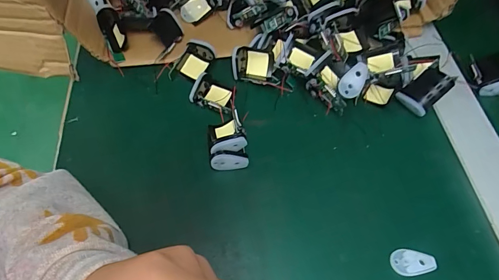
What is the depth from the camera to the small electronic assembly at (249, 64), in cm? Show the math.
Opposite edges: (231, 65), (271, 65)
True size parallel to the image plane ≈ 4.5 cm
Size in the image = 271 − 231 = 40 px
Focal length ≈ 340 px
Depth = focal length × true size / size in the image = 340 × 4.5 / 40 = 38.2 cm
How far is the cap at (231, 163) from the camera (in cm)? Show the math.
Opposite edges: (209, 162), (249, 162)
True size parallel to the image plane ≈ 3.8 cm
Size in the image = 249 − 209 = 40 px
Depth = focal length × true size / size in the image = 340 × 3.8 / 40 = 32.3 cm
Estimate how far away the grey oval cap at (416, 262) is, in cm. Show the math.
Opposite edges: (389, 262), (437, 262)
True size parallel to the image plane ≈ 4.0 cm
Size in the image = 437 − 389 = 48 px
Depth = focal length × true size / size in the image = 340 × 4.0 / 48 = 28.3 cm
